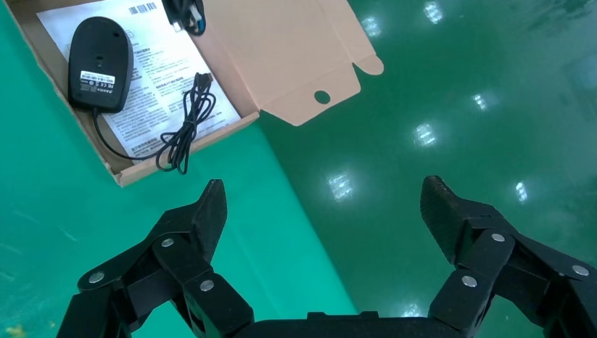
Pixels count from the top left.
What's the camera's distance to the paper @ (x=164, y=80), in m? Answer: around 0.405 meters
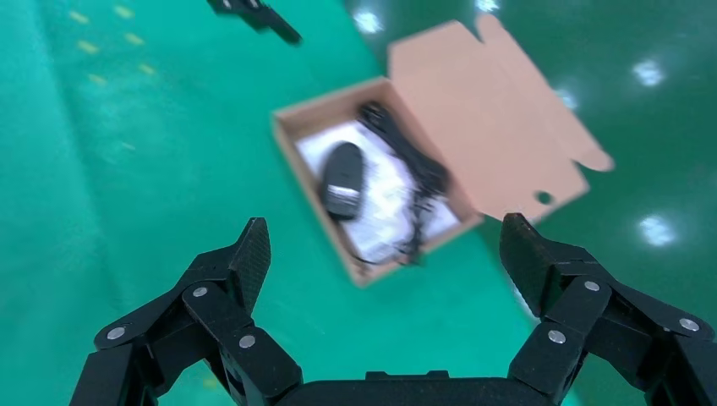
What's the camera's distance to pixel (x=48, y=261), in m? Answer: around 0.385 meters
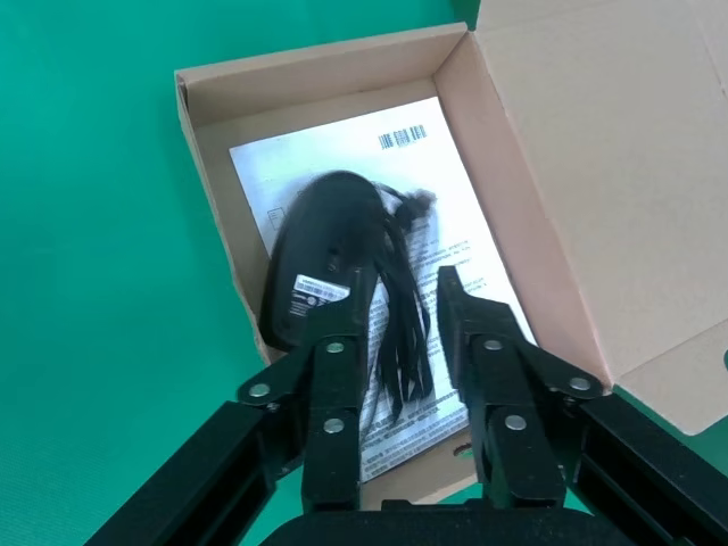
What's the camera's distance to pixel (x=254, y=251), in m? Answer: around 0.290 meters
